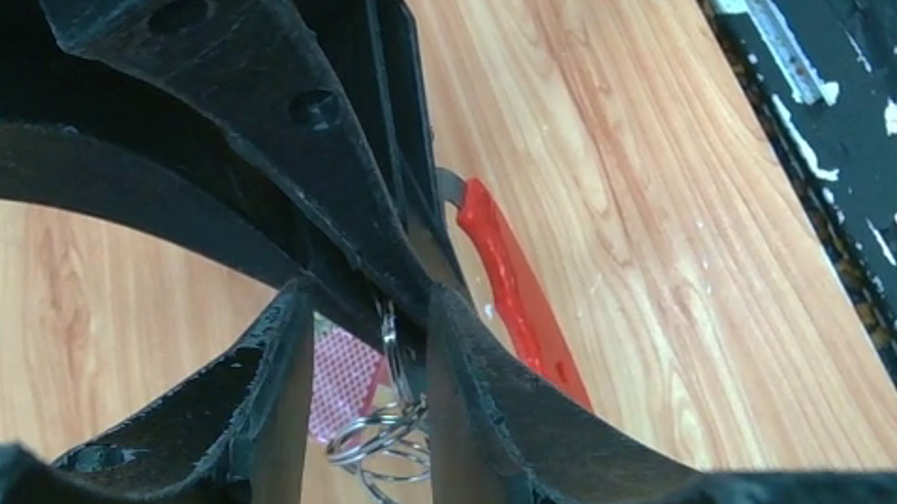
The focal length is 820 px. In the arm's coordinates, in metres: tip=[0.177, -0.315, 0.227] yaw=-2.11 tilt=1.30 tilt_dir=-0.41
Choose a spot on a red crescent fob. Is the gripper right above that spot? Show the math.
Red crescent fob: at (516, 294)
Where the gripper would land: (407, 326)
Offset right in the image ≈ 0.008 m
Offset up in the image ≈ 0.021 m
Image right, in the arm's axes = (cos(yaw), sin(yaw)) = (cos(-2.11), sin(-2.11)) = (-0.513, -0.858)
Image up, in the arm's axes = (-sin(yaw), cos(yaw)) = (0.858, -0.513)
Move = offset right · image right + offset up · image up = 0.008 · (-0.513, -0.858) + 0.021 · (0.858, -0.513) = (0.014, -0.018) m
Goal = tip + move = (0.177, -0.315) + (0.014, -0.018) = (0.191, -0.333) m
Distance to move = √(0.014² + (-0.018)²) = 0.023 m
Lined up (within 0.02 m)? 0.023 ≥ 0.02, so no
